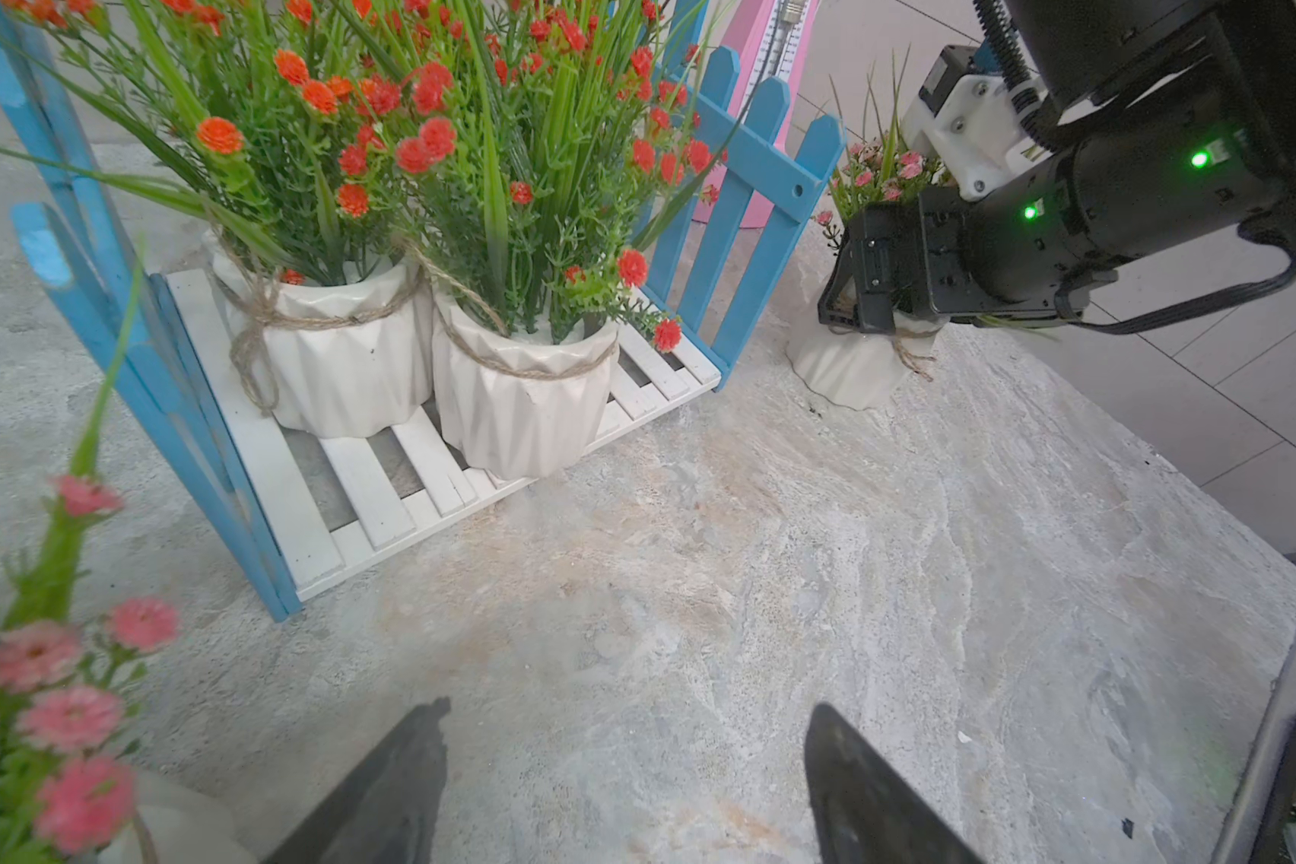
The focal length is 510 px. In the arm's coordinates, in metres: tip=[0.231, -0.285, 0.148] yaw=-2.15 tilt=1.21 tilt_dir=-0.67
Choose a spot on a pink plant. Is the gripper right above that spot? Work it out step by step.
Pink plant: at (75, 716)
Going straight down, the gripper lands at: (549, 811)
Error right in the image ≈ -0.082 m
Error up in the image ≈ -0.007 m (as if seen from straight overhead; perspective puts the point's pixel above the landing spot)
Image right, in the arm's axes = (cos(yaw), sin(yaw)) = (cos(-2.15), sin(-2.15)) = (-0.547, -0.837)
Image up, in the arm's axes = (-sin(yaw), cos(yaw)) = (0.837, -0.547)
Move = error right × image right + error up × image up = -0.082 × (-0.547, -0.837) + (-0.007) × (0.837, -0.547) = (0.039, 0.072) m
Goal = tip + move = (0.231, -0.285) + (0.039, 0.072) = (0.270, -0.213) m
Distance to move = √(0.039² + 0.072²) = 0.082 m
Lined up (within 0.02 m)? 0.082 ≥ 0.02, so no
